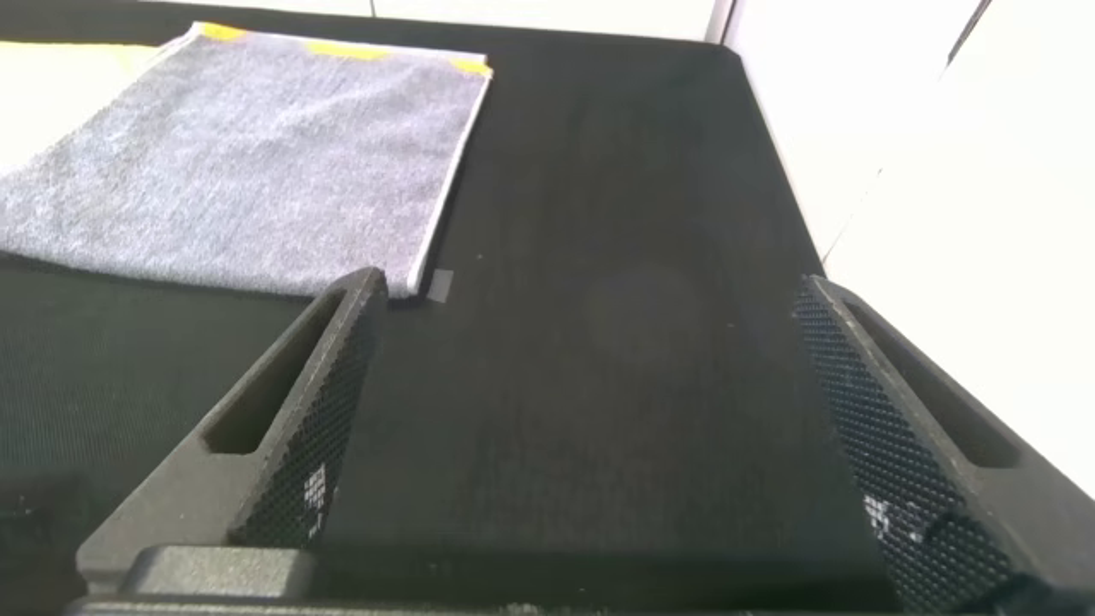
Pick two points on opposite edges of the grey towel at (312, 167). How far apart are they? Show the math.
True size ≈ 32.8 cm
Edge pixels: (66, 138), (449, 184)
Apparent size = √((449 − 66)² + (184 − 138)²) = 386 px
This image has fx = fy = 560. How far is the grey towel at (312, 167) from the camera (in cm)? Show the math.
Depth = focal length × true size / apparent size = 560 × 32.8 / 386 = 47.6 cm
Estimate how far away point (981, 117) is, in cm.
30.5
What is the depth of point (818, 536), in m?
0.297
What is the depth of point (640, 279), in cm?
41.2
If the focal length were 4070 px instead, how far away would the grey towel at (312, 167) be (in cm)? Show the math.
Depth = focal length × true size / apparent size = 4070 × 32.8 / 386 = 345.8 cm
